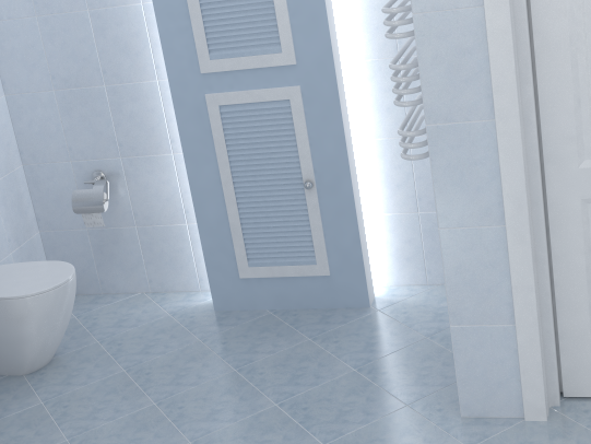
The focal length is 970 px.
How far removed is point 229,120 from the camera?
390 centimetres

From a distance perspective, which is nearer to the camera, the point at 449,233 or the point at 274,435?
the point at 449,233

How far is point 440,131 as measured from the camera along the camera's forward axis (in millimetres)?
2851

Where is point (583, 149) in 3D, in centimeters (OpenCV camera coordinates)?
(86, -22, 288)

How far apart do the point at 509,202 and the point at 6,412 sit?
2081 millimetres

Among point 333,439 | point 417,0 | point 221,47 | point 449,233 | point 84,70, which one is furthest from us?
point 84,70

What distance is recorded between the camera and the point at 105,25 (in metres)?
4.11

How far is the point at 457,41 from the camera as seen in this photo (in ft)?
8.97

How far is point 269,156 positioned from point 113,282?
1159 mm

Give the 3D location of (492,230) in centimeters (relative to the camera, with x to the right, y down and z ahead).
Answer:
(60, 2, 293)

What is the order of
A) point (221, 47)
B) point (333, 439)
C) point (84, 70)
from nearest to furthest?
point (333, 439) < point (221, 47) < point (84, 70)

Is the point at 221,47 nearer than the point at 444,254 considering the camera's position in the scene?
No

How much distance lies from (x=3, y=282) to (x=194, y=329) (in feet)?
2.63

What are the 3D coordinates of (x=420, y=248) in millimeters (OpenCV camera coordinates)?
(529, 112, 4113)

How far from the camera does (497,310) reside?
3023mm

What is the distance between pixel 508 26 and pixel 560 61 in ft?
0.76

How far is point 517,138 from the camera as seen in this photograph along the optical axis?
278 centimetres

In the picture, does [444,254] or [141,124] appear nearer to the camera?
[444,254]

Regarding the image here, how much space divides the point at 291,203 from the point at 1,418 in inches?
54.2

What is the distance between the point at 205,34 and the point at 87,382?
4.72ft

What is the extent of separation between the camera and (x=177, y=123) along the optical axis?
13.0ft

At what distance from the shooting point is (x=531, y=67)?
2.80 meters

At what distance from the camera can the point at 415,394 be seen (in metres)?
3.38
